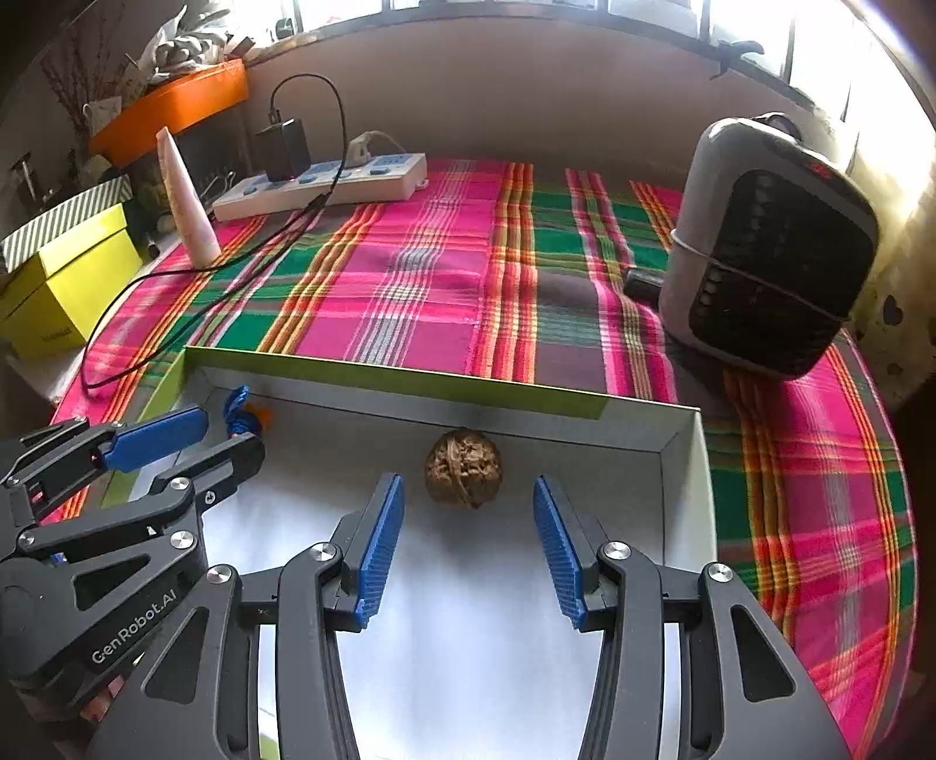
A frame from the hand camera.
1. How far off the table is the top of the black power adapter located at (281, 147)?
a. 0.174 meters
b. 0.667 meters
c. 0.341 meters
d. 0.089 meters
d
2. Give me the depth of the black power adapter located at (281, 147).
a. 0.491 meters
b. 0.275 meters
b
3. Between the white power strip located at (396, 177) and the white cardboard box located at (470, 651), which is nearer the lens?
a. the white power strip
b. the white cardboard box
b
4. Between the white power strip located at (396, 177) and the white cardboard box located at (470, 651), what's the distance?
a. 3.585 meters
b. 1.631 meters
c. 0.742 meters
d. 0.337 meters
d
